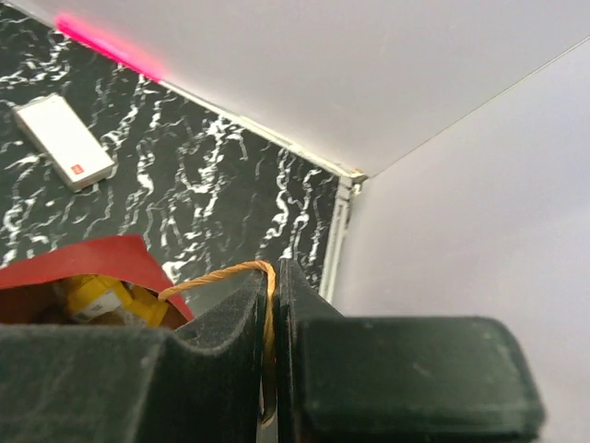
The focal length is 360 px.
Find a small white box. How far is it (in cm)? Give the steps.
Position in the image: (58, 133)
Edge pixels: (32, 101), (96, 181)
Apparent span = √((96 − 32)² + (181 − 101)²) = 102 px
True span ≈ 12.3 cm
Depth = focal length × true span / apparent span = 360 × 12.3 / 102 = 43.4 cm
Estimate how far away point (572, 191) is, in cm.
36.5
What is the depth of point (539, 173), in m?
0.407
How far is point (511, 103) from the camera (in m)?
0.491
